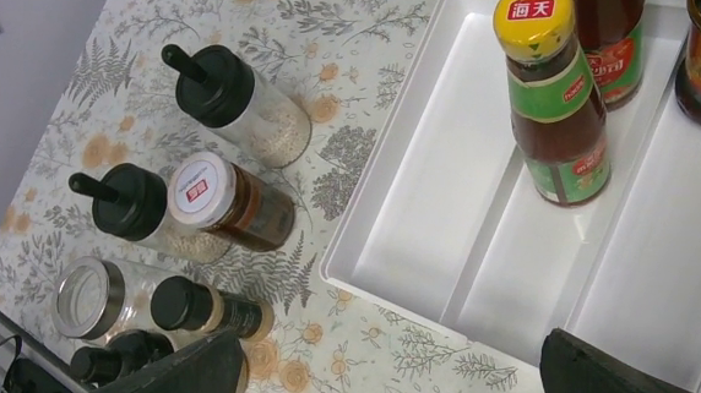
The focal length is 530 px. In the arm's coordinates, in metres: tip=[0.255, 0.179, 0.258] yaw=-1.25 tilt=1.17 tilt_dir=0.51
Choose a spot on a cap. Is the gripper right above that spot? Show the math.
Cap: pixel (536, 5)
Spot straight below the gripper: (539, 379)
Error right in the picture ≈ 0.040 m
Error up in the picture ≈ 0.143 m
Picture right, in the arm's axes = (cos(yaw), sin(yaw)) = (cos(-1.25), sin(-1.25)) = (0.315, -0.949)
Picture up, in the arm's axes = (-sin(yaw), cos(yaw)) = (0.949, 0.315)
Move = error right × picture right + error up × picture up = 0.040 × (0.315, -0.949) + 0.143 × (0.949, 0.315) = (0.148, 0.007) m
New position = tip + move = (0.255, 0.179) + (0.148, 0.007) = (0.403, 0.186) m
Length of the move = √(0.148² + 0.007²) = 0.148 m
Lined up (within 0.02 m)? 0.148 ≥ 0.02, so no
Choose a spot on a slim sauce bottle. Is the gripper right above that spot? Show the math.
Slim sauce bottle: pixel (553, 91)
Spot straight below the gripper: (539, 379)
Error right in the picture ≈ 0.040 m
Error up in the picture ≈ 0.126 m
Picture right, in the arm's axes = (cos(yaw), sin(yaw)) = (cos(-1.25), sin(-1.25)) = (0.315, -0.949)
Picture up, in the arm's axes = (-sin(yaw), cos(yaw)) = (0.949, 0.315)
Move = error right × picture right + error up × picture up = 0.040 × (0.315, -0.949) + 0.126 × (0.949, 0.315) = (0.132, 0.002) m
New position = tip + move = (0.255, 0.179) + (0.132, 0.002) = (0.387, 0.181) m
Length of the move = √(0.132² + 0.002²) = 0.132 m
Lined up (within 0.02 m)? 0.132 ≥ 0.02, so no
